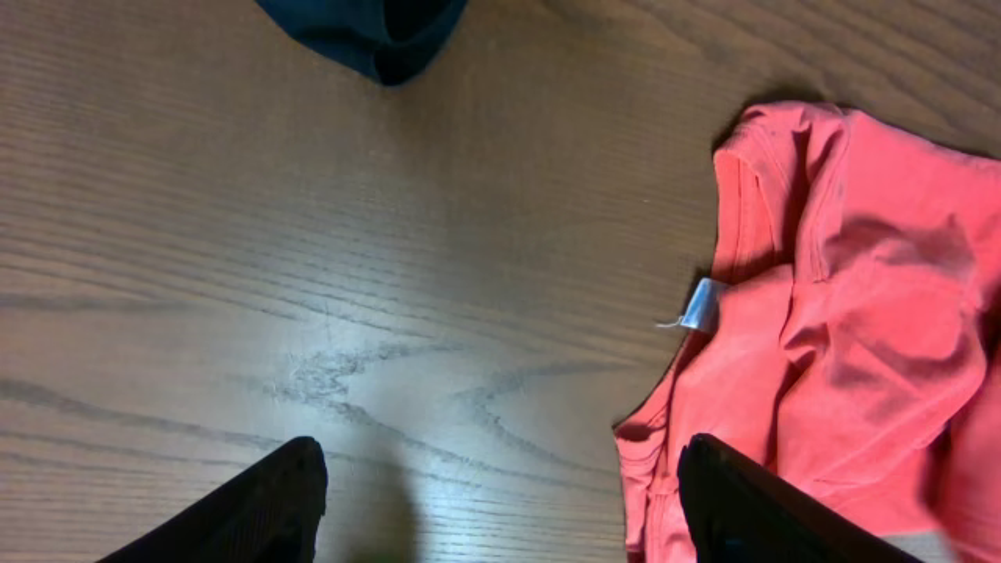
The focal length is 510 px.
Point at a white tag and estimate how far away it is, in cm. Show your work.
Pixel: (699, 319)
Edge pixels: (686, 327), (699, 282)
Size in the image = sqrt((699 - 686)^2 + (327 - 282)^2) = 47 px
True size: about 2.9 cm
Depth = focal length * true size / size in the image = 510 * 2.9 / 47 = 31.5 cm
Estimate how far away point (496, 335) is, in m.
0.293
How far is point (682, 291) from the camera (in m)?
0.308
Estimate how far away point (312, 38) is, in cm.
23.1
